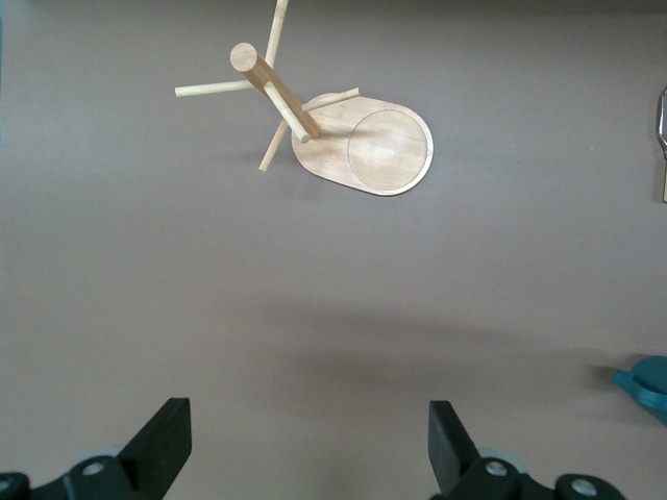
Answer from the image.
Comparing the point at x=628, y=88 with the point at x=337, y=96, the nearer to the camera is the point at x=337, y=96.
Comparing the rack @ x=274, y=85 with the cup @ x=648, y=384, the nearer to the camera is the rack.
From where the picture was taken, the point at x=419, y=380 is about 0.634 metres away.
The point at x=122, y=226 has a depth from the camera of 0.688 metres.
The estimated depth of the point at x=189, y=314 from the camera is 0.683 metres.
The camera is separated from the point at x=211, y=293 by 0.674 metres.
